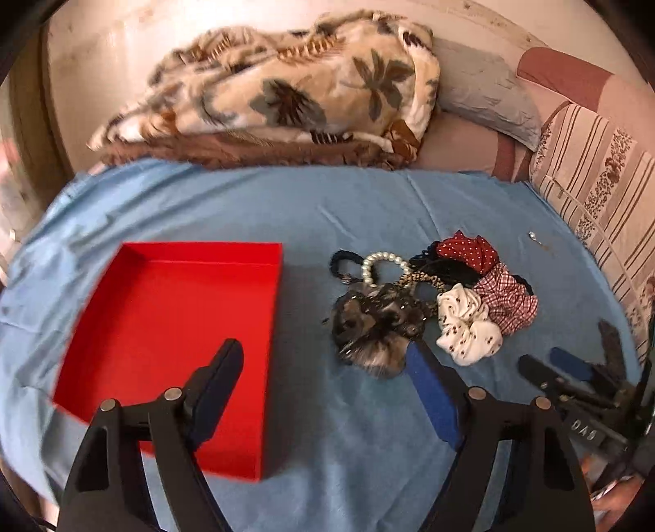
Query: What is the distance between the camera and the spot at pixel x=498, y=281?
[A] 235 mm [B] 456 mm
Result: [A] 235 mm
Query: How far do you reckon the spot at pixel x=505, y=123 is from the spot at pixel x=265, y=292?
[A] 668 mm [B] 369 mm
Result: [A] 668 mm
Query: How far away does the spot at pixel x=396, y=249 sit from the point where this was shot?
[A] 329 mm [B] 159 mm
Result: [A] 329 mm
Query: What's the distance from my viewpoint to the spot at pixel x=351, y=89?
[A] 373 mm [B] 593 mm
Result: [A] 373 mm
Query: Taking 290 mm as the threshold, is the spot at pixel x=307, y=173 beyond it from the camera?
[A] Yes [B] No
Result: [A] Yes
